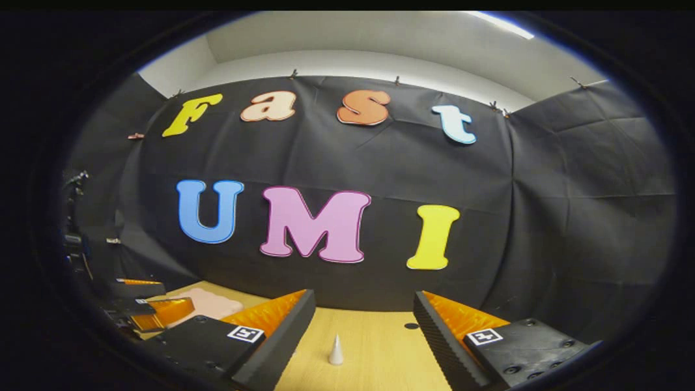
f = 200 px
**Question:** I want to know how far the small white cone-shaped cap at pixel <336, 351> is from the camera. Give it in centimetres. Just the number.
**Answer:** 35.6

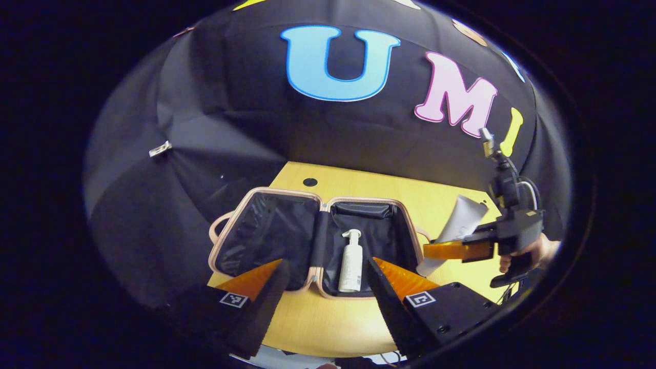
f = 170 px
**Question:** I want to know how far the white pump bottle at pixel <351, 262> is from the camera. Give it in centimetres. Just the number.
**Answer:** 32.8

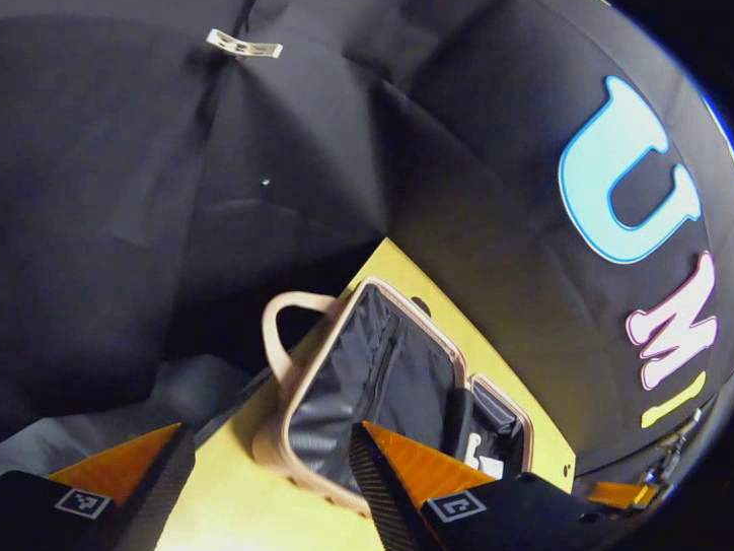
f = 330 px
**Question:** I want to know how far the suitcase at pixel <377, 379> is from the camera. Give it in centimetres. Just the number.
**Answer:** 36.6

